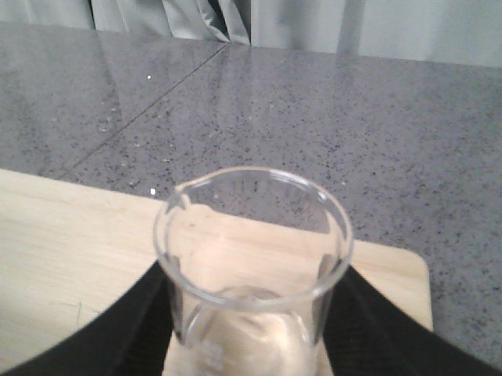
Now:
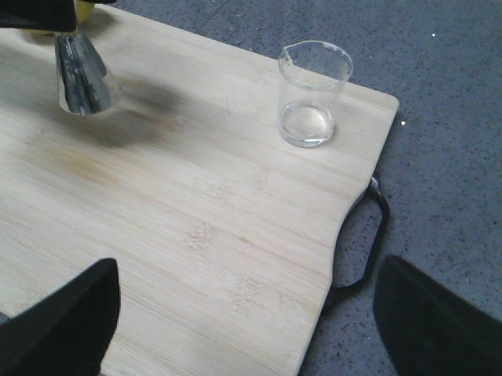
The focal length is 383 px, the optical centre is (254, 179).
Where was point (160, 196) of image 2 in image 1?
out of view
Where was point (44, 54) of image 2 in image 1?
out of view
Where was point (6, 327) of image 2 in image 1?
on the gripper
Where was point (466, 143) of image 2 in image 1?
out of view
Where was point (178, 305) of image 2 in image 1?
out of view
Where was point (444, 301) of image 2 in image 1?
on the gripper
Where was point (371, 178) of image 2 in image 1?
out of view
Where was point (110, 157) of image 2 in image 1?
out of view
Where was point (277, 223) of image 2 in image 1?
out of view
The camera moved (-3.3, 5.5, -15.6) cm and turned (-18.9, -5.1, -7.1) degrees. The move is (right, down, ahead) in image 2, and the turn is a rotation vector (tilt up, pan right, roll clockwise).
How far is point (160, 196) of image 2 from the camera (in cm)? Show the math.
Same point in image 1: out of view, so can't triangulate
Estimated depth ~ 26.1 cm
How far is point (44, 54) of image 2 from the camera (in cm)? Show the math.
Same point in image 1: out of view, so can't triangulate
Estimated depth ~ 33.8 cm
